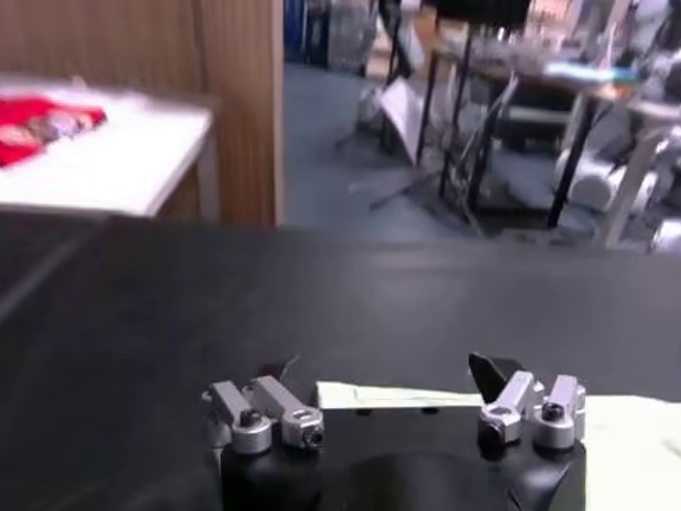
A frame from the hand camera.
the surface at column 219, row 377 z-depth: 31 cm.
shallower of the surface at column 441, row 277 and the surface at column 205, row 343: The surface at column 205, row 343.
depth at the surface at column 52, row 189: 53 cm.
depth of the surface at column 319, row 24: 618 cm.
